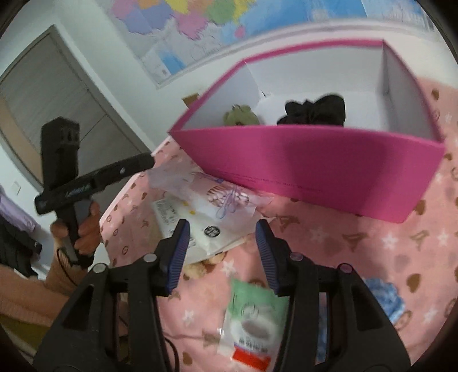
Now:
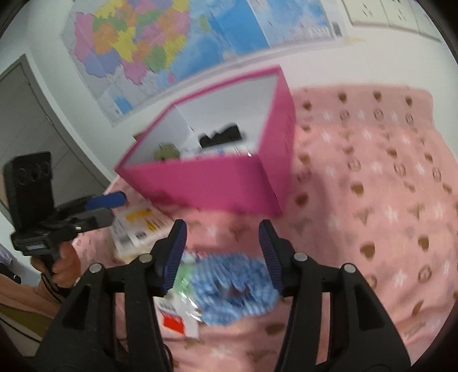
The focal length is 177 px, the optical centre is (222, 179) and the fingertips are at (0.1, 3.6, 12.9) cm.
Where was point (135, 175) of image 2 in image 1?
[195, 140]
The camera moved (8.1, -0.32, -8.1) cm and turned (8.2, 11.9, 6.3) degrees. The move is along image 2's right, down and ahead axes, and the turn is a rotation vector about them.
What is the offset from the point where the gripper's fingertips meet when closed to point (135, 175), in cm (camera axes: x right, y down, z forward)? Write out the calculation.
Same point in image 1: (195, 140)
Lens distortion: too large to triangulate
Depth ≈ 26.4 cm
Right of the camera ≈ -14.2 cm
Down from the camera ≈ -0.7 cm
From the fingertips = (right, down, depth) − fingertips = (-14.2, -0.7, 26.4) − (0.1, 3.6, 12.9) = (-14.3, -4.3, 13.5) cm
If I closed now, would that point be between the fingertips? no
